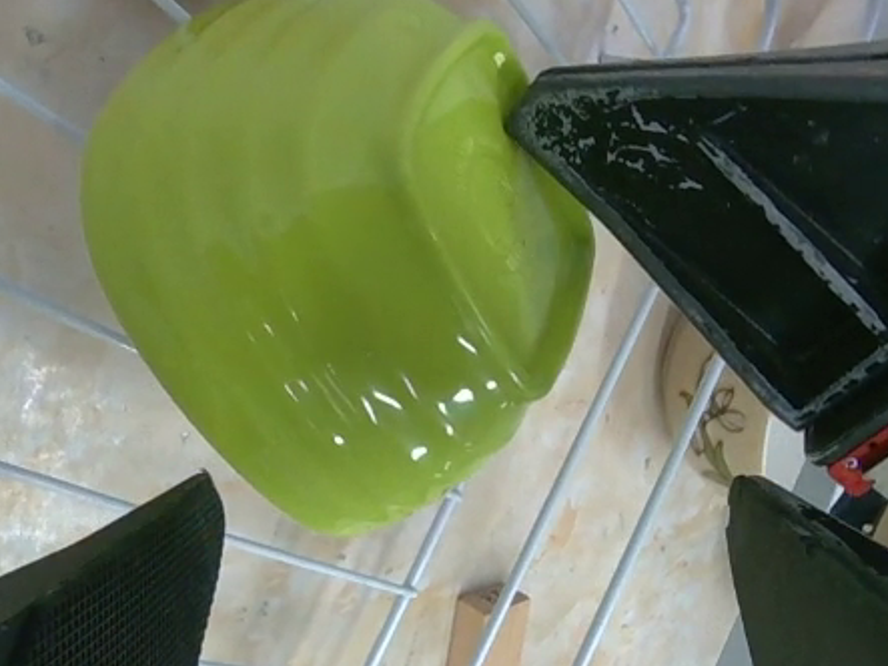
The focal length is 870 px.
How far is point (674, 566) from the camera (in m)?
0.43
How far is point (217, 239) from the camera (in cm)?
13.2
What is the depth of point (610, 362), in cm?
33.9
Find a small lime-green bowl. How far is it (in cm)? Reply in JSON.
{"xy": [339, 245], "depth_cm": 13.3}
